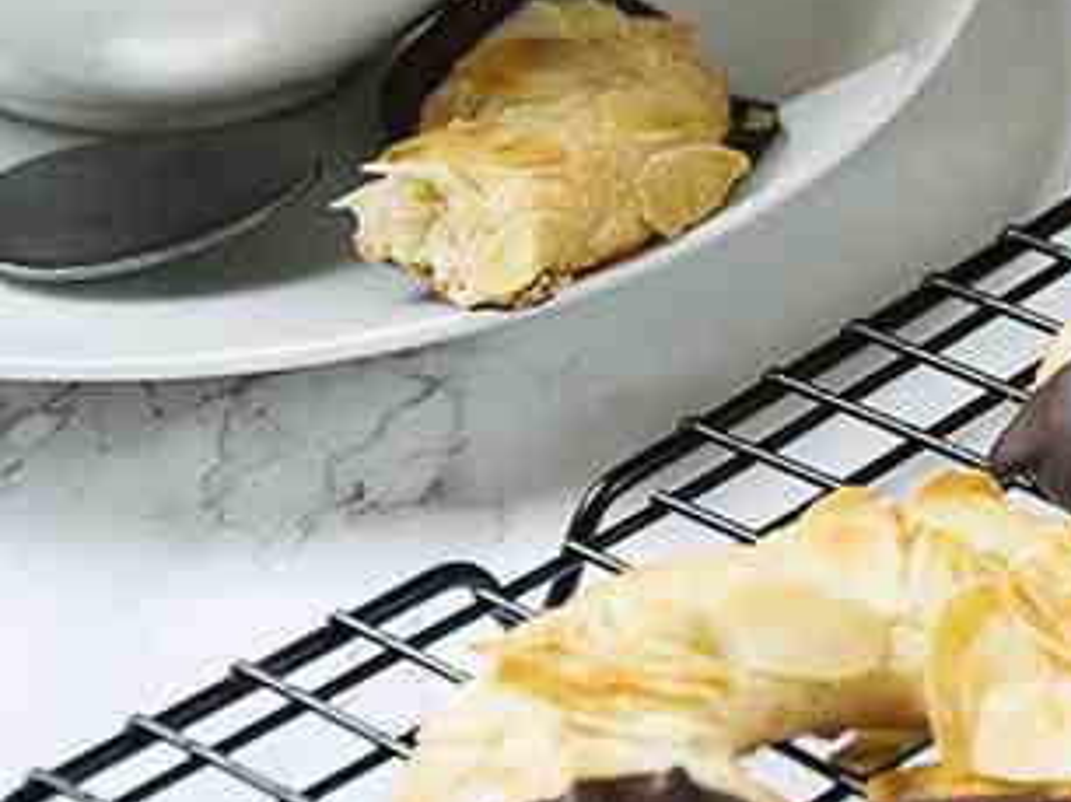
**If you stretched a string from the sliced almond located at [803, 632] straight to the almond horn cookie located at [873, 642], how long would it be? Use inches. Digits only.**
0.2

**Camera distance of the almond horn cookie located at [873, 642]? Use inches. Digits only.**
21.0

